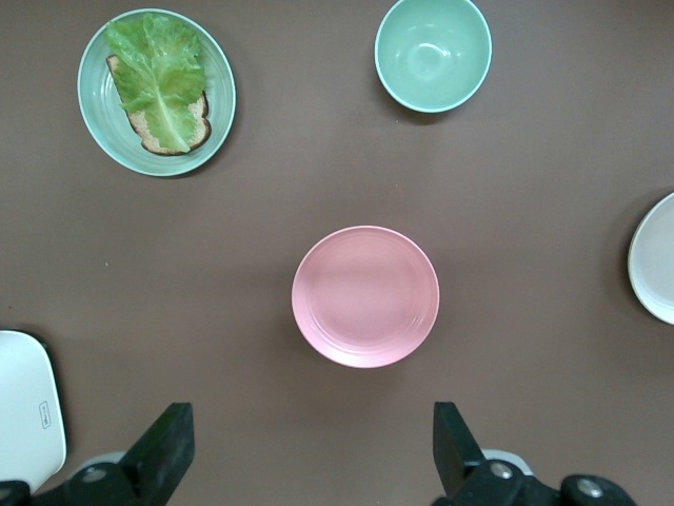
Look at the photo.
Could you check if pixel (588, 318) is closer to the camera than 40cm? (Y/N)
N.
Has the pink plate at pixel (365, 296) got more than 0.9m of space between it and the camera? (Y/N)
N.
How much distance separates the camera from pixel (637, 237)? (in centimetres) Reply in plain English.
The estimated depth of pixel (637, 237) from the camera is 52.4cm.
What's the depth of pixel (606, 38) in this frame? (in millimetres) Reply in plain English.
Pixel (606, 38) sits 508mm from the camera.
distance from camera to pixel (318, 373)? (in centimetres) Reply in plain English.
From the lens, pixel (318, 373) is about 59.3cm away.
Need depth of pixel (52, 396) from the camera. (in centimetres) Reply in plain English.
Seen from the camera, pixel (52, 396) lies at a depth of 58.2cm.
